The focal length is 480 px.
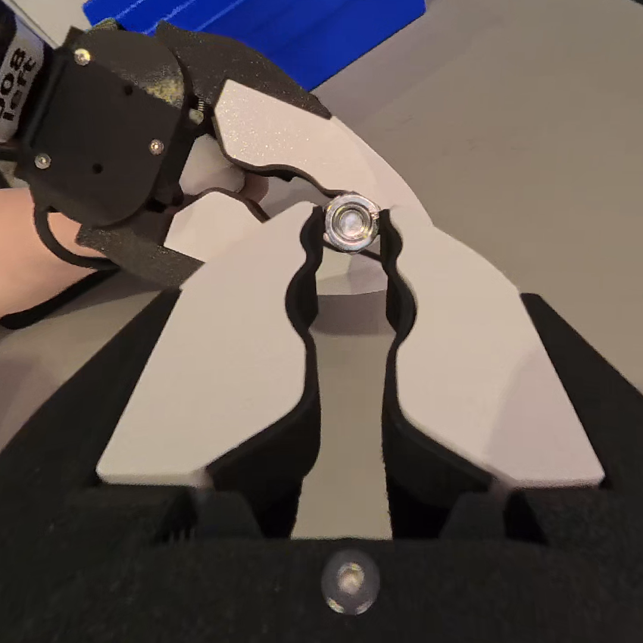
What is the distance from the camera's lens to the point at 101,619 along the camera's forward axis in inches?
2.06

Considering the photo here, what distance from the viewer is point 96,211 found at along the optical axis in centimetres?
17.6

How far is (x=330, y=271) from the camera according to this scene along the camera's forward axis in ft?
0.57

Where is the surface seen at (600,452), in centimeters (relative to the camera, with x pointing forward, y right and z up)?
(6.7, 3.8, -1.7)

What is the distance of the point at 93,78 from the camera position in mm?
168

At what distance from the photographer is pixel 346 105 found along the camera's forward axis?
0.38 metres

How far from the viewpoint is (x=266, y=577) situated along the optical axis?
0.05 m

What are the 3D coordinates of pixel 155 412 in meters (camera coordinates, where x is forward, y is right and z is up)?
(0.075, -0.024, -0.012)

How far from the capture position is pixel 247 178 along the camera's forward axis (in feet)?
0.71

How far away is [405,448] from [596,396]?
3.0 cm

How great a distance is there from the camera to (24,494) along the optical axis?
0.217 ft

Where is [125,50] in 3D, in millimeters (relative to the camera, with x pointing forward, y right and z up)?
(164, -70, 98)

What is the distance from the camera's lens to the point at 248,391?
7.7cm
